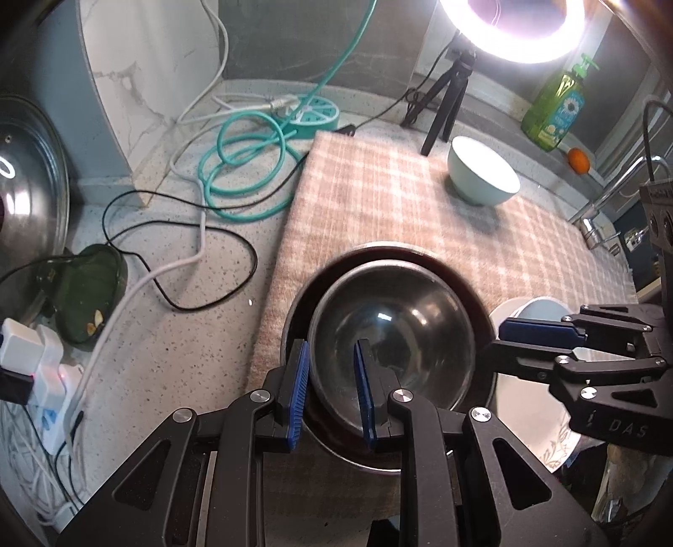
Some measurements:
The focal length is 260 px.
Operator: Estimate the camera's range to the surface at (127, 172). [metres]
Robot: 0.231 meters
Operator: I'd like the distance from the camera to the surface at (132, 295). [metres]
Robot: 0.159 meters
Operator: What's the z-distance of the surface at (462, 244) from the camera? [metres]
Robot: 0.268 meters
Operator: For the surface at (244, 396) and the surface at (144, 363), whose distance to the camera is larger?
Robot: the surface at (144, 363)
